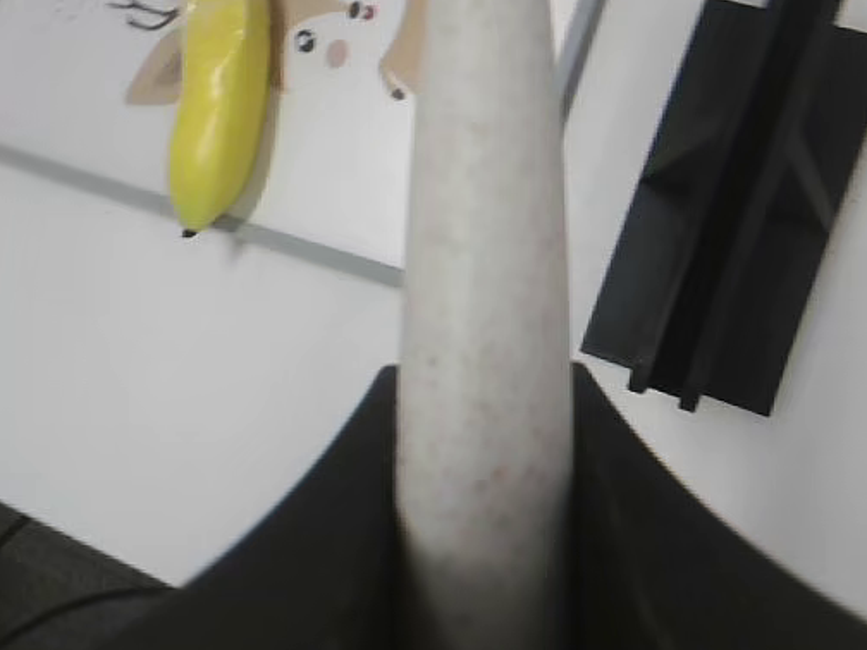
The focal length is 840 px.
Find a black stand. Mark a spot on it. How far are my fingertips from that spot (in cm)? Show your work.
Where the fingertips would meet: at (485, 432), depth ≈ 12.1 cm
Black stand: at (774, 97), depth ≈ 22.4 cm
Ahead = object depth - fingertip depth = 22.4 - 12.1 = 10.3 cm
Right of the fingertips ≈ 7.6 cm
Down from the fingertips ≈ -6.7 cm
Straight-line distance = √(ahead² + right² + down²) = √(10.3² + 7.6² + (-6.7)²) = 14.4 cm
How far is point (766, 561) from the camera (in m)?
0.073
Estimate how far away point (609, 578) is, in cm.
7.2
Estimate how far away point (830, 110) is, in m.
0.331
